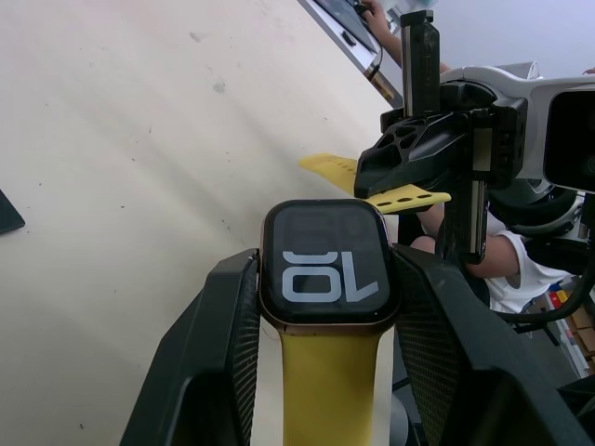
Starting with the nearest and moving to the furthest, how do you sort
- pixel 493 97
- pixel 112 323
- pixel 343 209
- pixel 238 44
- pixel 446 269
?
1. pixel 446 269
2. pixel 343 209
3. pixel 112 323
4. pixel 493 97
5. pixel 238 44

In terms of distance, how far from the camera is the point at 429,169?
138 mm

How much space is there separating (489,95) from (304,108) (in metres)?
0.219

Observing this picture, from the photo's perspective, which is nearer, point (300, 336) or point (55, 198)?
point (300, 336)

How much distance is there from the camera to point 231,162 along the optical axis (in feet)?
0.774

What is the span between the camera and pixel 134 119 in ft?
0.649

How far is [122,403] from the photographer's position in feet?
0.407

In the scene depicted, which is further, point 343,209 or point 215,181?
point 215,181

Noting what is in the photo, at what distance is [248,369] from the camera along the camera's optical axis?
0.076 m

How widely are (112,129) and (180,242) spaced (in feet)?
0.223

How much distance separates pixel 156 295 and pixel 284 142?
0.179 meters

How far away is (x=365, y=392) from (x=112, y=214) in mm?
128

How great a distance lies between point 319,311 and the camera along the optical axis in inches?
3.25

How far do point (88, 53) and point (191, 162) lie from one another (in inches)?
3.16

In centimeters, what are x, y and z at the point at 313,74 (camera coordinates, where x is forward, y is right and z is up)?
(43.8, 2.3, 17.6)

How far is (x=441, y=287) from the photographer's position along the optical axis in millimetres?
72

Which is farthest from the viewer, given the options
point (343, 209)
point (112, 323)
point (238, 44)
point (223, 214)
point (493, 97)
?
point (238, 44)

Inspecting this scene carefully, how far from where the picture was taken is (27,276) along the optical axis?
12.5cm

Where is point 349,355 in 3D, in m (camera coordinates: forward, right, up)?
(0.086, 0.013, -0.032)

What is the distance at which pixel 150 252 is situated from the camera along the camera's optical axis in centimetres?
16.2

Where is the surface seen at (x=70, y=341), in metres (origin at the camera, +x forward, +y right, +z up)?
(0.123, -0.076, -0.041)

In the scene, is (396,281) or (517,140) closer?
(396,281)

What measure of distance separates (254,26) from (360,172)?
1.074 feet
